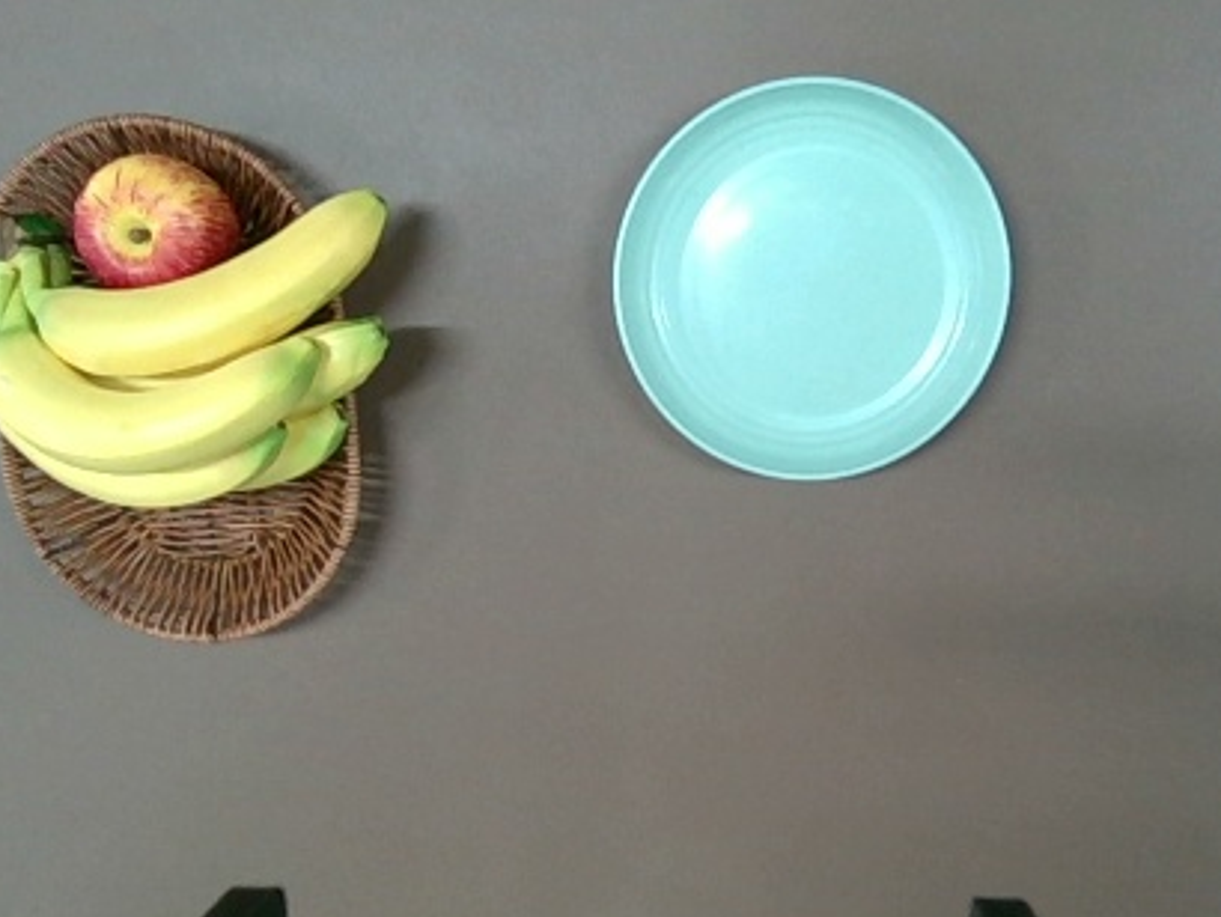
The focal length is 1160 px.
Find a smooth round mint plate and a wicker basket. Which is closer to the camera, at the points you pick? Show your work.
Smooth round mint plate: pixel (817, 245), depth ≈ 59.3 cm
Wicker basket: pixel (227, 567), depth ≈ 65.7 cm
Comparison: 59.3 < 65.7
Answer: smooth round mint plate
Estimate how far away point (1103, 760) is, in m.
0.65
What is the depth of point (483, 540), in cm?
65.0
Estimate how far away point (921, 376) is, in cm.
59.8
